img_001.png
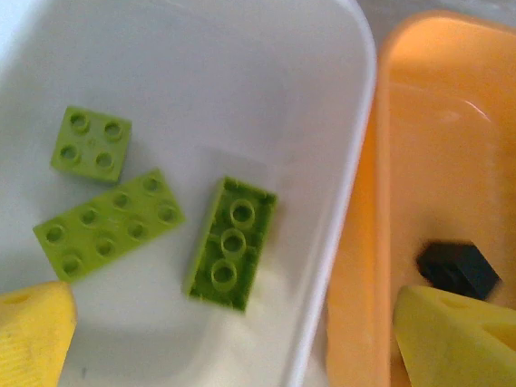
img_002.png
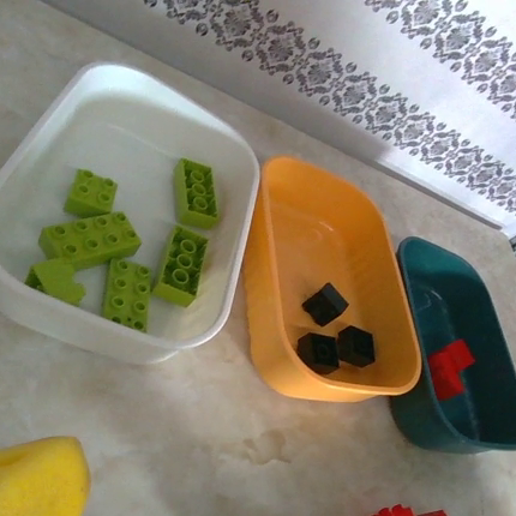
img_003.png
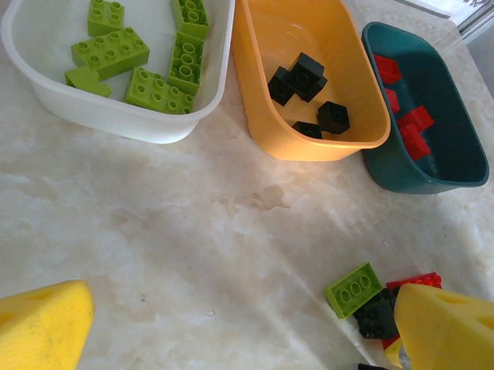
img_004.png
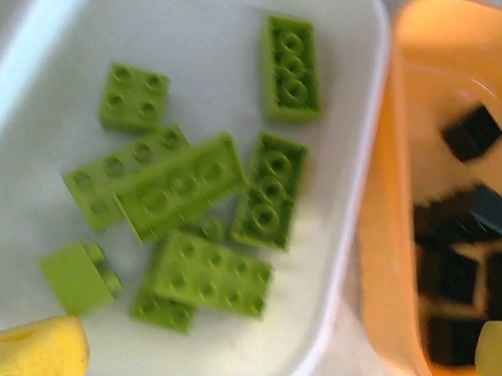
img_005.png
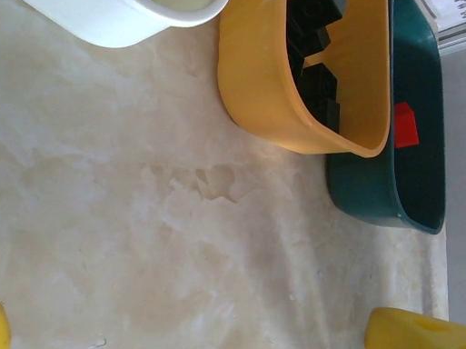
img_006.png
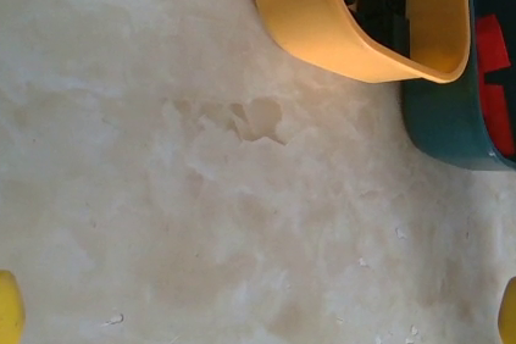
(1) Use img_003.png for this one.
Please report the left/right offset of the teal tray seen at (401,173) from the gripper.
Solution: 18.2 centimetres right.
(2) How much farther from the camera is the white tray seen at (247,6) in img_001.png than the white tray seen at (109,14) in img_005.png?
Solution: 4.2 centimetres.
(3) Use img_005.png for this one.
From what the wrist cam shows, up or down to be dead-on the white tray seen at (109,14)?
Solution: Up.
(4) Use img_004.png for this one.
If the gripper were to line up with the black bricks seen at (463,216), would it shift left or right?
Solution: Right.
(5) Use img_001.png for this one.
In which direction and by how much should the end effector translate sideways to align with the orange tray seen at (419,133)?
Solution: 12.9 centimetres right.
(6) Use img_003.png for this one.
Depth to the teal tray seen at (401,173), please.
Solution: Around 35.0 centimetres.
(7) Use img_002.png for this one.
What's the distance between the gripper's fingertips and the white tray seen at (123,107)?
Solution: Around 41.3 centimetres.
